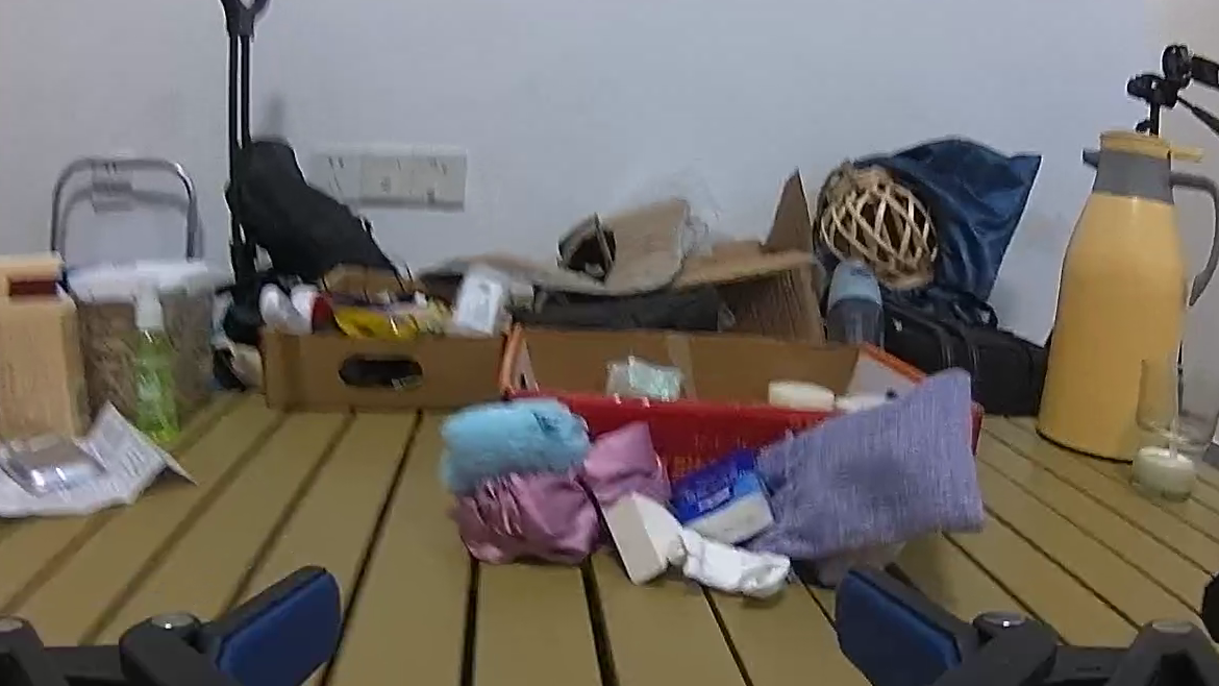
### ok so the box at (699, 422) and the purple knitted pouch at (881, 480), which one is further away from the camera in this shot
The box

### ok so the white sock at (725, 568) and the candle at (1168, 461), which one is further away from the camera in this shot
The candle

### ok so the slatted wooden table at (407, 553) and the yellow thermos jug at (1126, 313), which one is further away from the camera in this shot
The yellow thermos jug

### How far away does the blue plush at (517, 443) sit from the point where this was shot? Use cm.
42.1 centimeters

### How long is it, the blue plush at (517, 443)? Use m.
0.082 meters

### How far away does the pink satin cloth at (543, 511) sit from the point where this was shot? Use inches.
15.9 inches

